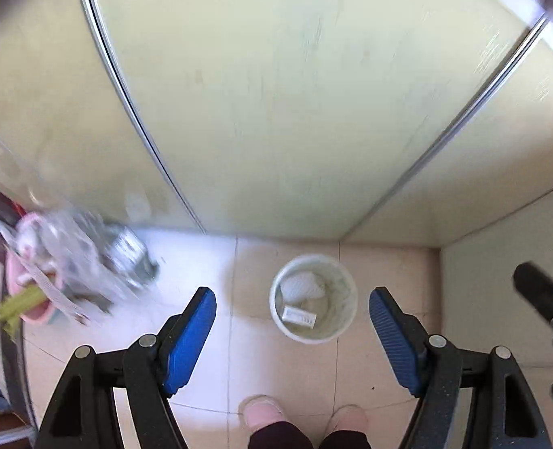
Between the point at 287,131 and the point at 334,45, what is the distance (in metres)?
0.121

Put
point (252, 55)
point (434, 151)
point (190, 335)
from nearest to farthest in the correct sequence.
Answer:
point (190, 335) → point (252, 55) → point (434, 151)

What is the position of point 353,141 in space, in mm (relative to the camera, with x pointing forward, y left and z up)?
(268, -88, 97)

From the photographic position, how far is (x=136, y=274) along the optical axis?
1.767ft

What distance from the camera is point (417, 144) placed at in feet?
0.832

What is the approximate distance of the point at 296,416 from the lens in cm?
52.3

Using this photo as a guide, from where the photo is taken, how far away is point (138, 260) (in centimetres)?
54.3

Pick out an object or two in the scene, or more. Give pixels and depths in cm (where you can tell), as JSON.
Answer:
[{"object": "round white bin", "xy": [347, 286], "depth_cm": 49.3}, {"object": "pink basin", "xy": [33, 313]}, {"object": "small white labelled box", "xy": [300, 316], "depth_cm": 47.8}, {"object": "white foam net", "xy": [302, 284]}]

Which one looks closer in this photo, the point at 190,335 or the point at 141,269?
the point at 190,335

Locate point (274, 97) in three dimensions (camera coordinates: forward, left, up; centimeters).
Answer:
(21.4, 0.4, 12.0)

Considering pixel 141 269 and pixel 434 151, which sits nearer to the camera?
pixel 434 151

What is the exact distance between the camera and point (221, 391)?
1.739 ft

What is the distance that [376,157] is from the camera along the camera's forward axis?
0.290 metres

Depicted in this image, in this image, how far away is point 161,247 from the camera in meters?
0.624

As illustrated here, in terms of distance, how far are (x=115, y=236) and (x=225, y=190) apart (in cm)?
32.2

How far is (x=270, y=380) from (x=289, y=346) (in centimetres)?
10.8

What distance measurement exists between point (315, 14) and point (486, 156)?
0.284 m

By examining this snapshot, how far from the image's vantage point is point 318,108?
0.223 m
